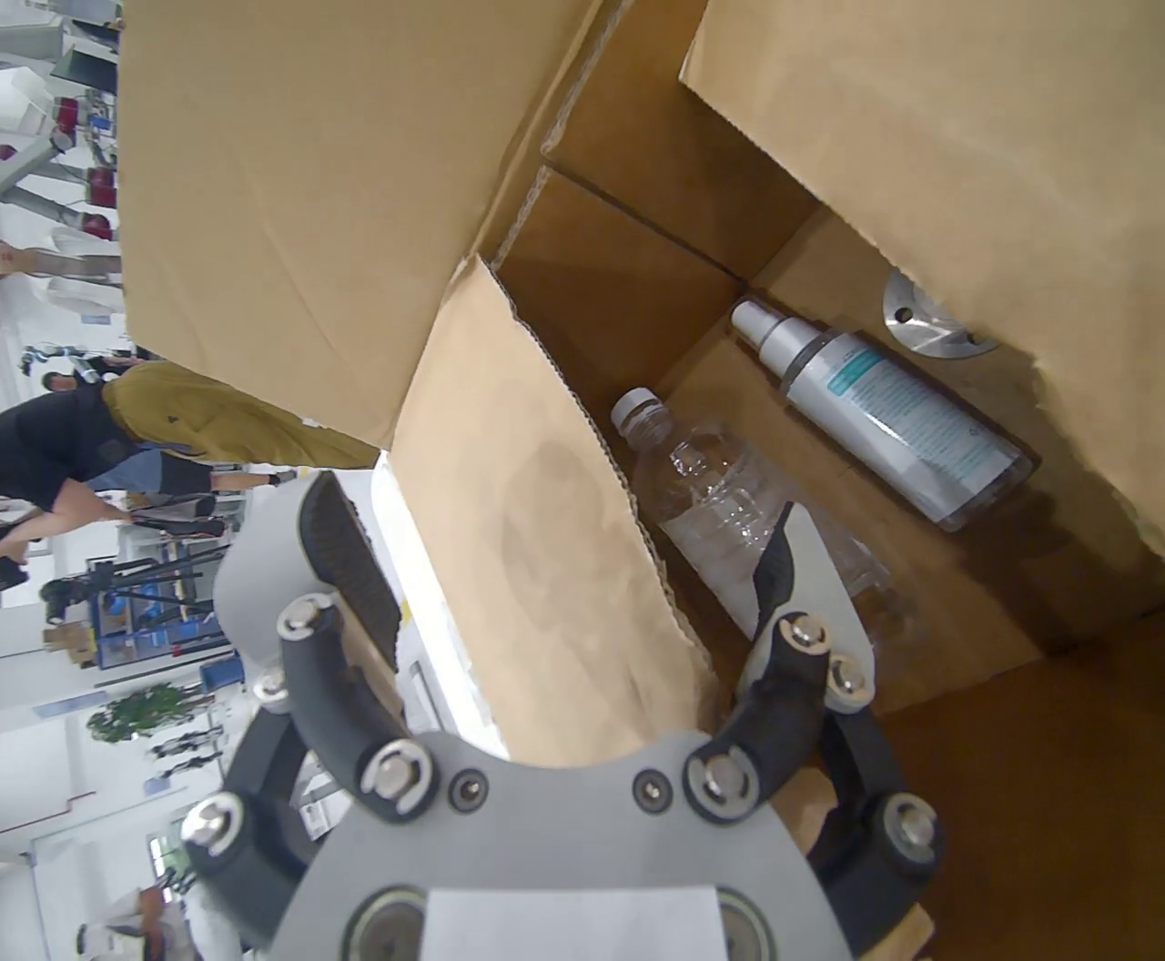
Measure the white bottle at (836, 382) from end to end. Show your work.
Real size ≈ 13.8 cm
Edge pixels: (736, 308), (996, 500)
Apparent size = √((996 − 736)² + (500 − 308)²) = 323 px
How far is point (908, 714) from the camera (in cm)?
18.9
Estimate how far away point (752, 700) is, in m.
0.072
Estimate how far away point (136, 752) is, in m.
4.030
